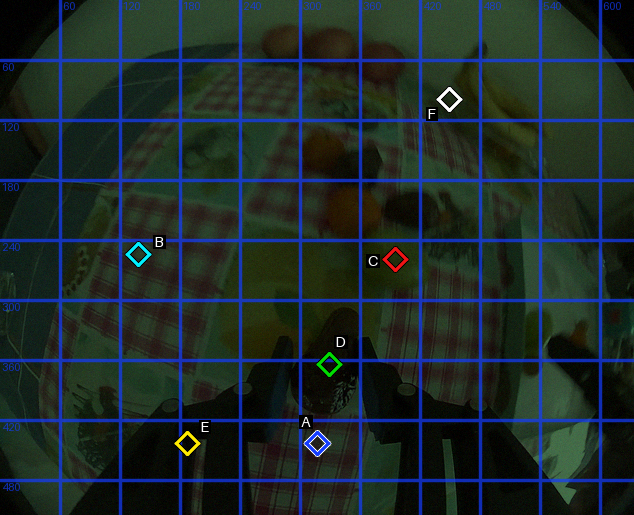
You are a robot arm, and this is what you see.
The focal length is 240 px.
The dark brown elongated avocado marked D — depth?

Around 10.0 centimetres

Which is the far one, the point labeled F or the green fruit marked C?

The point labeled F

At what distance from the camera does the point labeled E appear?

Around 5.2 centimetres

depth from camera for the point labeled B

Around 15.2 centimetres

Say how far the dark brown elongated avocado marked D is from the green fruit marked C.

Around 8.1 centimetres

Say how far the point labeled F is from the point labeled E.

Around 43.7 centimetres

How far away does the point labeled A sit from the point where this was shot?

Around 13.6 centimetres

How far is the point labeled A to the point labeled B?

Around 19.4 centimetres

